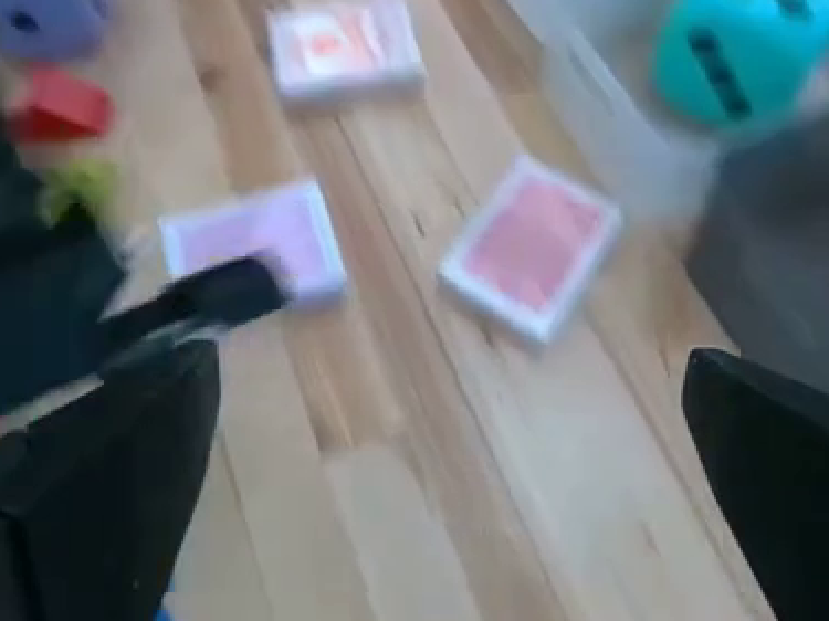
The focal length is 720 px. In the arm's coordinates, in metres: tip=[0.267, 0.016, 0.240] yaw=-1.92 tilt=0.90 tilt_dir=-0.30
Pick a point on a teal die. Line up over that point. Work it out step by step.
Teal die: pixel (768, 3)
Where the gripper would land: (436, 576)
Gap right in the picture ~ 0.179 m
Gap up in the picture ~ 0.262 m
Picture right, in the arm's axes = (cos(yaw), sin(yaw)) = (cos(-1.92), sin(-1.92)) = (-0.342, -0.940)
Picture up, in the arm's axes = (-sin(yaw), cos(yaw)) = (0.940, -0.342)
Move = gap right * picture right + gap up * picture up = 0.179 * (-0.342, -0.940) + 0.262 * (0.940, -0.342) = (0.185, -0.258) m
New position = tip + move = (0.267, 0.016) + (0.185, -0.258) = (0.452, -0.242) m
Length of the move = sqrt(0.185**2 + (-0.258)**2) = 0.317 m
Lined up already (within 0.02 m)? 0.317 >= 0.02, so no
